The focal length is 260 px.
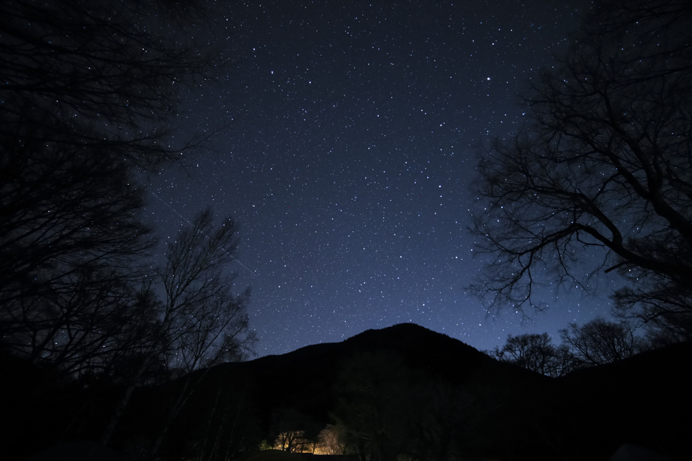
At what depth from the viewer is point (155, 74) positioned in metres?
2.54

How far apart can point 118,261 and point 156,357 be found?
650 centimetres

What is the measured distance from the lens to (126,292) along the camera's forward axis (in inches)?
167

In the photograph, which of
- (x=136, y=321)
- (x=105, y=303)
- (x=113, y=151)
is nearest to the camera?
(x=113, y=151)

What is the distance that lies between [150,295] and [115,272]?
356cm

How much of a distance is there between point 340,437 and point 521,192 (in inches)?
898

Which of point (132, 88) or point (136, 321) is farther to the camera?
point (136, 321)

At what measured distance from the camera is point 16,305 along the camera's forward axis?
294 cm

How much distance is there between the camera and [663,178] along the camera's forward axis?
4902mm

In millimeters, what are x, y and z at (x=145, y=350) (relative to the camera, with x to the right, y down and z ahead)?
(-5954, 3564, 7590)

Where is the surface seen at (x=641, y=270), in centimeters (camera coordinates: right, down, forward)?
(685, 92, 592)

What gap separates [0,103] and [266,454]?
18.9 metres

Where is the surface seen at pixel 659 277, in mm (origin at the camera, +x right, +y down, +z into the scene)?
(7224, 1083, 5891)

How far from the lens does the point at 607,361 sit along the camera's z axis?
24.5 meters

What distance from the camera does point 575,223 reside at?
5367 millimetres

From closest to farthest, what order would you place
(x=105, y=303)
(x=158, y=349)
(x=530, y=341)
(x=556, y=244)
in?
(x=105, y=303), (x=556, y=244), (x=158, y=349), (x=530, y=341)

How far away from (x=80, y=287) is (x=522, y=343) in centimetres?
3957

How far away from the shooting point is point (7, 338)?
3.15 metres

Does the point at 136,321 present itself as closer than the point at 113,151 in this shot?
No

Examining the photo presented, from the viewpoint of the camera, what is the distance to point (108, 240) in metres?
3.89

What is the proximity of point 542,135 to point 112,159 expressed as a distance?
7.78 meters

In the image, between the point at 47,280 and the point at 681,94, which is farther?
the point at 681,94

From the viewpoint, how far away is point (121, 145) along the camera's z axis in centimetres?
266
